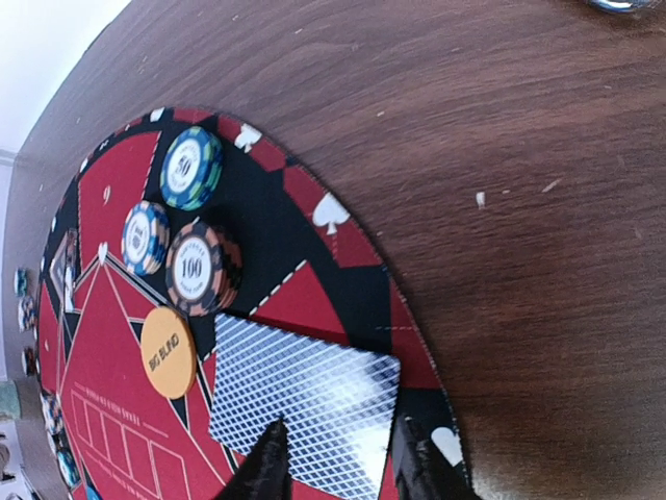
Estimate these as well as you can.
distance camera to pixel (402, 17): 125 millimetres
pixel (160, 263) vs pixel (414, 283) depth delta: 62 millimetres
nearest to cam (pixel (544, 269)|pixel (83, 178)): pixel (544, 269)
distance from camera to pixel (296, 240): 135 millimetres
